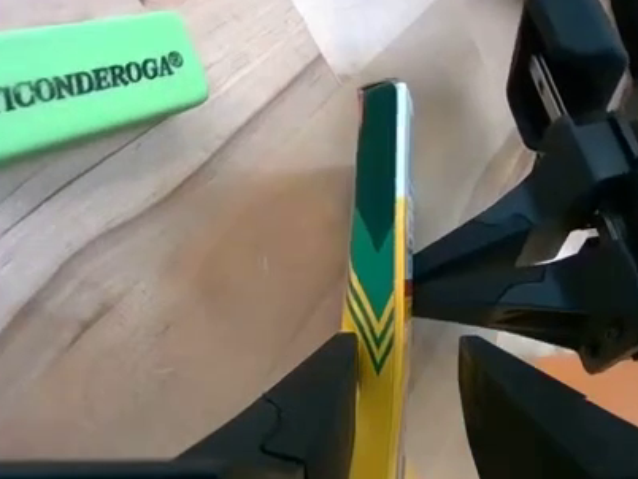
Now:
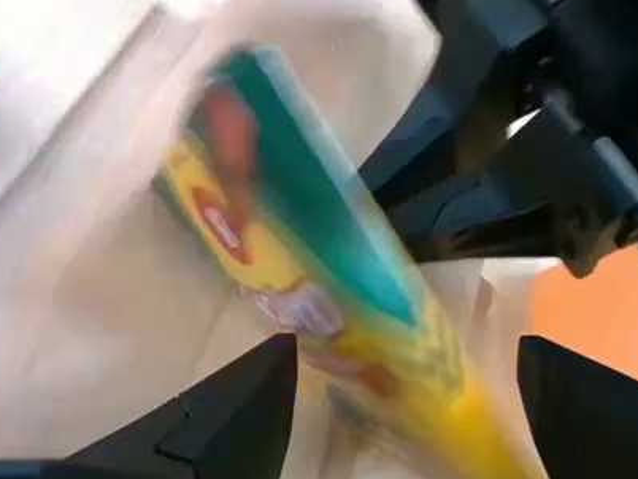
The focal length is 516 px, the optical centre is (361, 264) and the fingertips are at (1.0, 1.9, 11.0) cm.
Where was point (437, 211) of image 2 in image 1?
[504, 289]
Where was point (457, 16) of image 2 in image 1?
[560, 141]
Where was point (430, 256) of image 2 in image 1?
[481, 320]
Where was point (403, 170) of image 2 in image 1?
[485, 248]
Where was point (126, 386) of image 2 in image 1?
[229, 361]
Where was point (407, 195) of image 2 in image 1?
[476, 266]
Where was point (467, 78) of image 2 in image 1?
[560, 193]
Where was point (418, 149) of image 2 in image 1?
[500, 235]
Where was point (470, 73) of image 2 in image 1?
[563, 190]
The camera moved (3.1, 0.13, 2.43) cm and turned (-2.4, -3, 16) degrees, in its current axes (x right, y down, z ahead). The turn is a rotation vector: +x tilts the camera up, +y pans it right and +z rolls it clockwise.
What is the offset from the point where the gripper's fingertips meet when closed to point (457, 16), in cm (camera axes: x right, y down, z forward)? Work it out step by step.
Match in image 1: (560, 141)
Lens distortion: small
Corrected for the turn = (560, 141) rotated by (2.4, 3, -16) degrees = (548, 60)
Shift in x = 548 - 457 = 91 px
Pixels from centre = 548 - 361 = 187 px
Depth = (focal length × move right - pixels from centre × move ahead) / shift = (516 × 3.1 - 187 × 2.43) / 91 = (1599.6 - 454.41) / 91 = 1145.19 / 91 = 12.6 cm
Right of the camera = (x - centre x) × depth / focal length = (457 - 361) × 12.6 / 516 = 2.3 cm
Down from the camera = (y - centre y) × depth / focal length = (16 - 264) × 12.6 / 516 = -6.1 cm
From the fingertips = (right, down, depth) - fingertips = (2.3, -6.1, 12.6) - (1.0, 1.9, 11.0) = (1.3, -8.0, 1.6) cm
Between the fingers? no
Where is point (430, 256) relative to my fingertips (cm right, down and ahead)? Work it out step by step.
Match in image 1: (481, 320)
Lens distortion: small
Corrected for the turn = (481, 320) rotated by (2.4, 3, -16) degrees = (517, 260)
Shift in x = 517 - 430 = 87 px
Pixels from centre = 517 - 361 = 156 px
Depth = (focal length × move right - pixels from centre × move ahead) / shift = (516 × 3.1 - 156 × 2.43) / 87 = (1599.6 - 379.08) / 87 = 1220.52 / 87 = 14.0 cm
Right of the camera = (x - centre x) × depth / focal length = (430 - 361) × 14.0 / 516 = 1.9 cm
Down from the camera = (y - centre y) × depth / focal length = (256 - 264) × 14.0 / 516 = -0.2 cm
From the fingertips = (right, down, depth) - fingertips = (1.9, -0.2, 14.0) - (1.0, 1.9, 11.0) = (0.9, -2.1, 3.0) cm
Between the fingers? no
